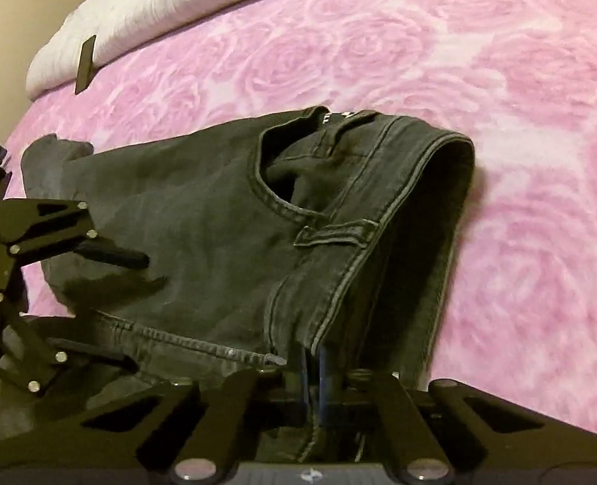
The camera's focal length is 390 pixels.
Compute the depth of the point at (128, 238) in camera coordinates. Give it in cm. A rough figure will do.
about 29cm
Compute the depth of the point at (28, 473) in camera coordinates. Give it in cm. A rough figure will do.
about 4cm
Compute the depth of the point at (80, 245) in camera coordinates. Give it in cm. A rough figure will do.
about 24cm
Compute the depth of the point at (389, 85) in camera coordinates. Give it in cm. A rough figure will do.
about 27cm
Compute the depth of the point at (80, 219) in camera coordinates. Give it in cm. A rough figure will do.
about 25cm
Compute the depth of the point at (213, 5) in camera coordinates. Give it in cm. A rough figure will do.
about 57cm
